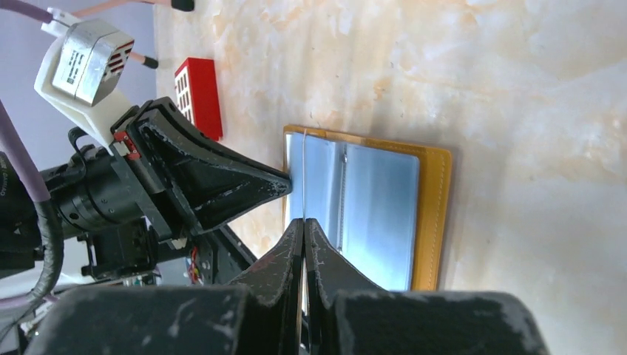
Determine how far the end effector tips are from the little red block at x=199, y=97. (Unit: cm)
29.5 cm
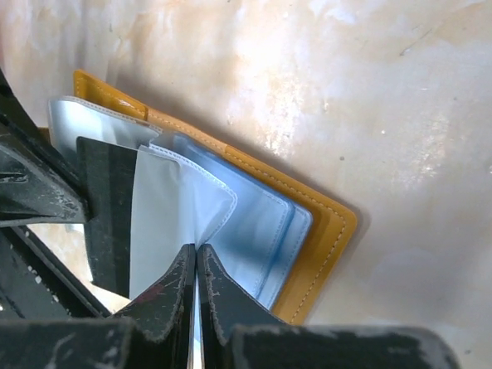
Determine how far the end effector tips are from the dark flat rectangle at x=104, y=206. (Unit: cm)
5.2 cm
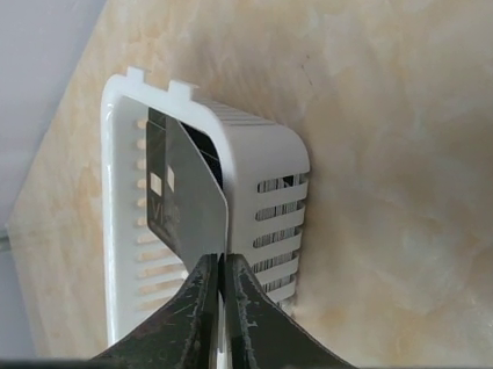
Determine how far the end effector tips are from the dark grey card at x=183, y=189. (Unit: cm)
5.6 cm
